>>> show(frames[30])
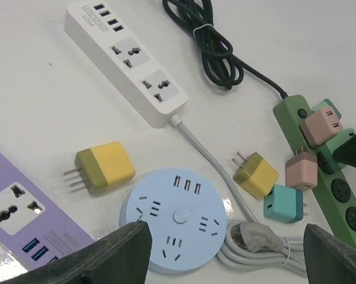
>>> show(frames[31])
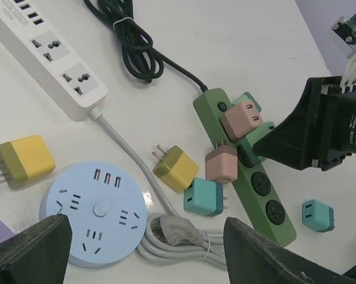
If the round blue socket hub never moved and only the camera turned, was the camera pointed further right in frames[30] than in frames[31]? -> no
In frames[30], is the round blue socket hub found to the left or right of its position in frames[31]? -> right
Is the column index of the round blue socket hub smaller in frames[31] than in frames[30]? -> yes
